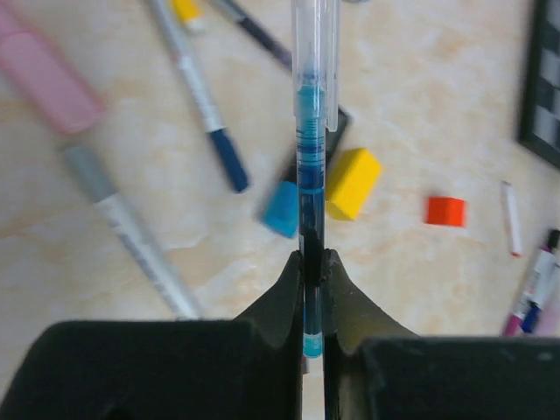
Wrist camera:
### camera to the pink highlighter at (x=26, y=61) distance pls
Roughly 19.3 cm.

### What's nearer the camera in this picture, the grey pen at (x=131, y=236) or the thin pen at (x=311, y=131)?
The thin pen.

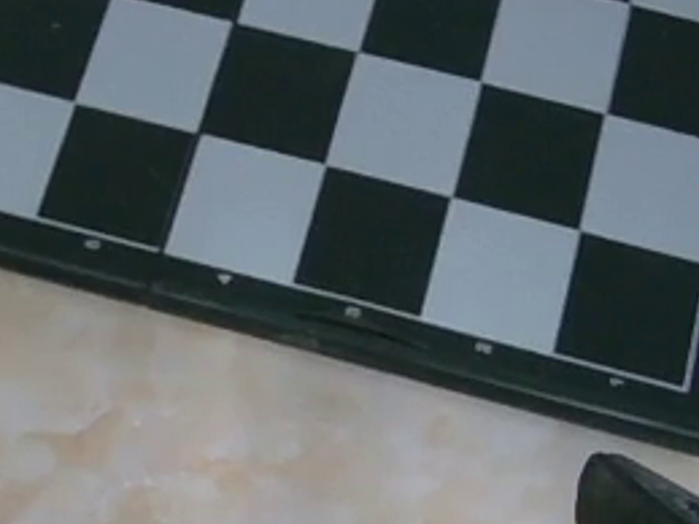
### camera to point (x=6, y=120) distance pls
Roughly 32.4 cm.

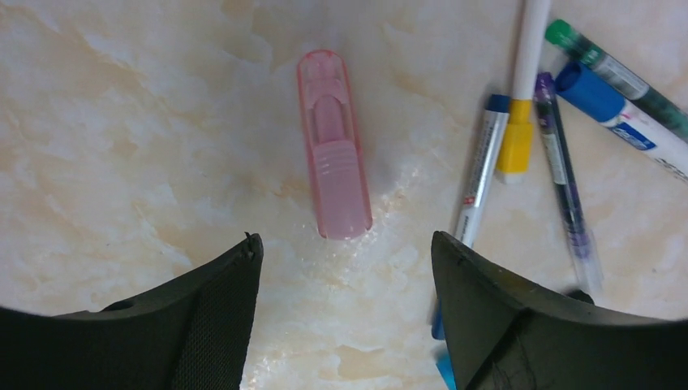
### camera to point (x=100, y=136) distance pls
Roughly 14.9 cm.

